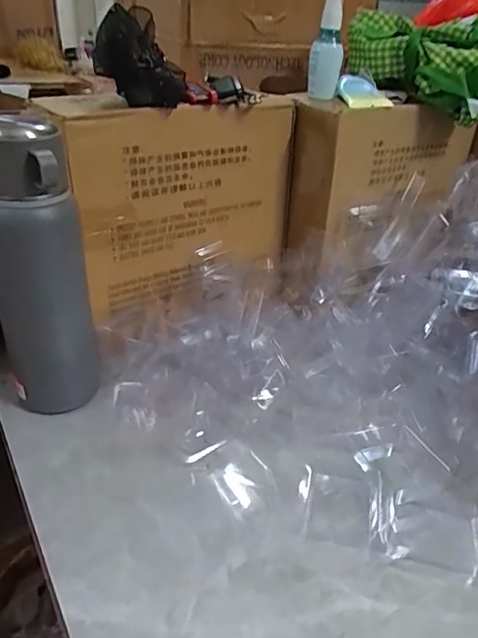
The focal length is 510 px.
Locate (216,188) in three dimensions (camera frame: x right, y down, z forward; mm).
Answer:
(-26, -157, 620)

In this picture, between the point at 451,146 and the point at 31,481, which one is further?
the point at 451,146

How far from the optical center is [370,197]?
2.212ft

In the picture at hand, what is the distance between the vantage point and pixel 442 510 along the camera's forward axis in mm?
435

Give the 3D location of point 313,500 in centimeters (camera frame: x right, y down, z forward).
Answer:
(6.6, 16.1, 44.7)

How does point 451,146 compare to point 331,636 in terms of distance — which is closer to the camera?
point 331,636

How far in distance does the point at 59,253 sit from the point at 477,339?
45.3 centimetres

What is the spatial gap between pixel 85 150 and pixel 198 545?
397 mm

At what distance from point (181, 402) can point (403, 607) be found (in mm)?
281

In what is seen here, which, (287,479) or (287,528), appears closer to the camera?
(287,528)

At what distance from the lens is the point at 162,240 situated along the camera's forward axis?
60.7cm

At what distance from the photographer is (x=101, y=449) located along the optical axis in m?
0.499

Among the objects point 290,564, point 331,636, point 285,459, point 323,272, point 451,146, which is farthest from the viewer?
point 451,146

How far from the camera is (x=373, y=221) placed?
703mm

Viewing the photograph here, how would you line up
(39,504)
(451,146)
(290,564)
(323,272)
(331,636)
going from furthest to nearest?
(451,146) > (323,272) > (39,504) > (290,564) > (331,636)

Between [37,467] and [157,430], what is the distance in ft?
0.377

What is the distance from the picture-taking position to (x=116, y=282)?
0.601 meters

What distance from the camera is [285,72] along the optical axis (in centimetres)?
83.4

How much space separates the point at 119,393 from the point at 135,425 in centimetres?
3.6

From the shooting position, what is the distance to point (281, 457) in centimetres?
49.4

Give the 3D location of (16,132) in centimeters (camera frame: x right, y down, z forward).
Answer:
(-17.7, -14.9, 41.8)

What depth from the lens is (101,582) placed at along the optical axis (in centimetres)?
38.6

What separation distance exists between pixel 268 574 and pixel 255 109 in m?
0.480
